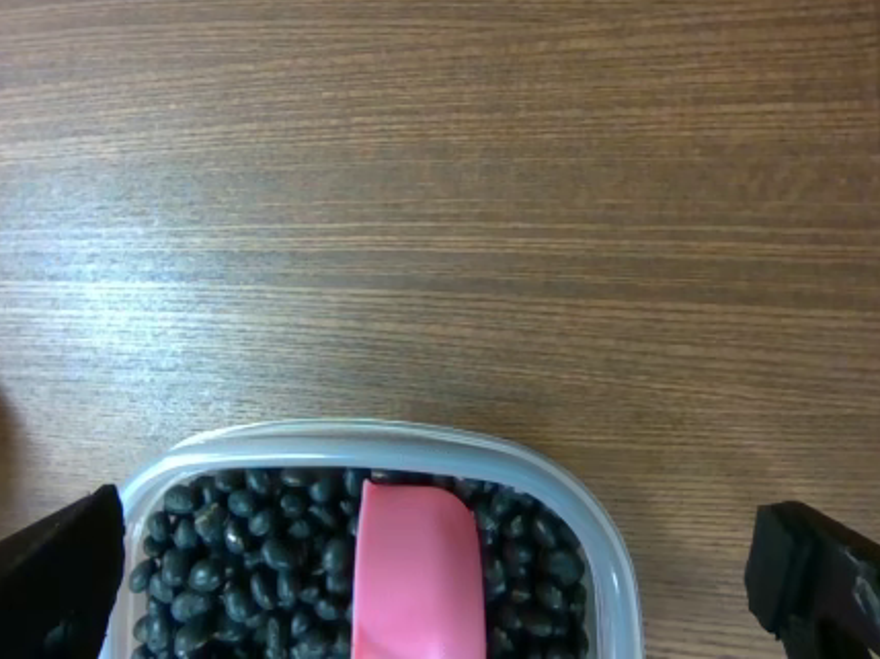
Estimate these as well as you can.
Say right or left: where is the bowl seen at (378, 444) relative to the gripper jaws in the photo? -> Left.
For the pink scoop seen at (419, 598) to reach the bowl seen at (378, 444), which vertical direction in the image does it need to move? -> Up.
